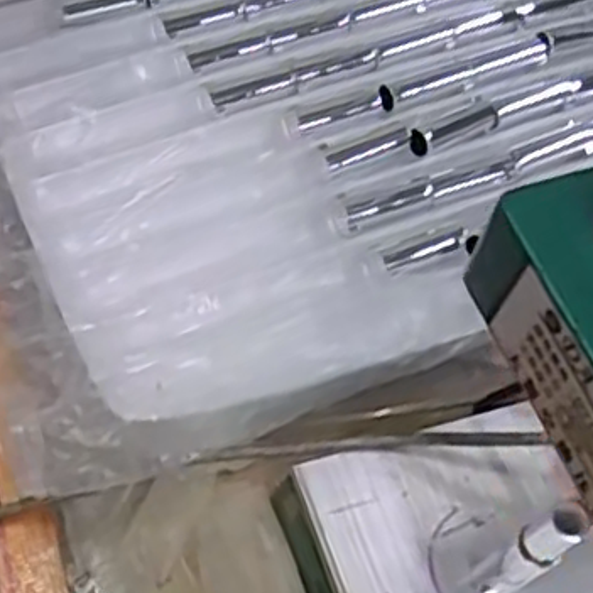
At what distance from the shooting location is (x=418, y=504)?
0.40 m

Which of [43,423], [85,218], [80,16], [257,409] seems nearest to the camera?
[43,423]

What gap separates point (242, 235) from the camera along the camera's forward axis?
18.29 inches

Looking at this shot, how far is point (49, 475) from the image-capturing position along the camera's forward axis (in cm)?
37.1

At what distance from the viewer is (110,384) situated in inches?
15.30

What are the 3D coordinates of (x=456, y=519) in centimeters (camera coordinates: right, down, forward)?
(6.4, 8.9, 39.8)

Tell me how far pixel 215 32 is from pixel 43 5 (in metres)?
0.10

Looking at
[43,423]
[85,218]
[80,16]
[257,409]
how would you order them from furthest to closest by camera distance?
[80,16]
[85,218]
[257,409]
[43,423]

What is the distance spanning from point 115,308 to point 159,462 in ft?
0.27

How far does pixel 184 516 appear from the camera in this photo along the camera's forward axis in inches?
16.72

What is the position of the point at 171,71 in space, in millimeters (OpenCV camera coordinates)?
(-66, -120, 503)

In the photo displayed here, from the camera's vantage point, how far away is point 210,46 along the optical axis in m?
0.52

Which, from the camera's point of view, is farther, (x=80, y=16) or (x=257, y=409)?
(x=80, y=16)

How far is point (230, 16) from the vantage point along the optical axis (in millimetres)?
531

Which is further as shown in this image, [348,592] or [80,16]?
[80,16]

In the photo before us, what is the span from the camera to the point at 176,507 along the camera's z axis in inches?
16.71

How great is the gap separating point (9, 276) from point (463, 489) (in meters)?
0.21

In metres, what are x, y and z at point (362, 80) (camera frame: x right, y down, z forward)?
(0.035, -0.116, 0.518)

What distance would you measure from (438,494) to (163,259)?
0.532ft

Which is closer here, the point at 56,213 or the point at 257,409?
the point at 257,409

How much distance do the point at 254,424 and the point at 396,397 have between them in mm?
85

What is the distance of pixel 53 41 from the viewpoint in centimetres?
51.1

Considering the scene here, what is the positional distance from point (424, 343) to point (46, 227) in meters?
0.18
